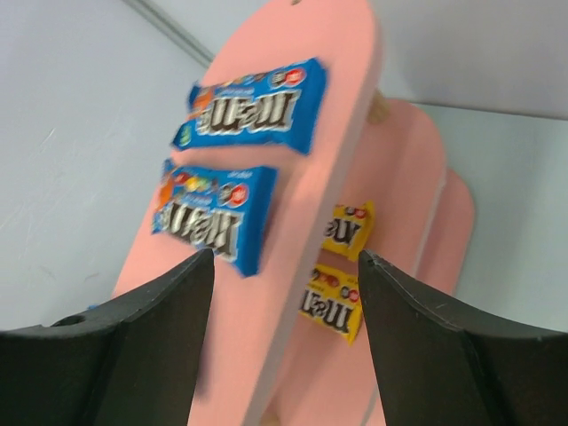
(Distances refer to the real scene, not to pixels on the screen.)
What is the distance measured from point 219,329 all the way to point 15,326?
81.3 centimetres

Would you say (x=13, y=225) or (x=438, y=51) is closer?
(x=438, y=51)

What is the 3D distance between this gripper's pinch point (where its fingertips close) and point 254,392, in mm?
87

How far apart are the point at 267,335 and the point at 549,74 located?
44.1 centimetres

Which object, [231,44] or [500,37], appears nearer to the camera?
[231,44]

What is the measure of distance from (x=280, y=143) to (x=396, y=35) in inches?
13.64

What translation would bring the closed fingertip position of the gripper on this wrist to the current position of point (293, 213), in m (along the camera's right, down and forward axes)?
(0.004, -0.018, 0.056)

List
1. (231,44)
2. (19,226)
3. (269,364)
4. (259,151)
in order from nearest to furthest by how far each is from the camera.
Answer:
1. (269,364)
2. (259,151)
3. (231,44)
4. (19,226)

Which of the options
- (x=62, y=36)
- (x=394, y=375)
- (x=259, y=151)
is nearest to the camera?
(x=394, y=375)

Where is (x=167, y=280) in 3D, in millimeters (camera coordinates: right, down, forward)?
(-36, 20, 104)

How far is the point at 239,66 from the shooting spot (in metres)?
0.293

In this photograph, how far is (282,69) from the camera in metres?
0.227

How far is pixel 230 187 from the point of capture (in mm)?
208

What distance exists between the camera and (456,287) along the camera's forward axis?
46.3cm

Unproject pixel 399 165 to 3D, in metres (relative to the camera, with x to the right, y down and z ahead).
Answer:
(0.116, -0.052, 0.360)

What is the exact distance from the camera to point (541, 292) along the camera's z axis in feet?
1.343

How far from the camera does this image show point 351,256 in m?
0.342

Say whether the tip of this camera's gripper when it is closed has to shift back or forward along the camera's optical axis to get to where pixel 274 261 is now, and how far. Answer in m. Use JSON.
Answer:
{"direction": "forward", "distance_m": 0.053}

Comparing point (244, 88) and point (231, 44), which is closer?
point (244, 88)

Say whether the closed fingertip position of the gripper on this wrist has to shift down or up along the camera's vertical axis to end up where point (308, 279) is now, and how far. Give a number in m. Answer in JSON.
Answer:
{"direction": "down", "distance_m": 0.020}

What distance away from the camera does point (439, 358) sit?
0.225 ft

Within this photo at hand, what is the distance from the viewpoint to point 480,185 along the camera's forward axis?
1.607 feet

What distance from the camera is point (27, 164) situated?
68.5cm

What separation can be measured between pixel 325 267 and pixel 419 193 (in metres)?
0.118

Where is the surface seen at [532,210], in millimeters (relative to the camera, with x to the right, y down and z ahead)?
(315, -6, 442)

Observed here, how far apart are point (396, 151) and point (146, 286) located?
1.061 ft

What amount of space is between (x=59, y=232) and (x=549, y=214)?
2.962 ft
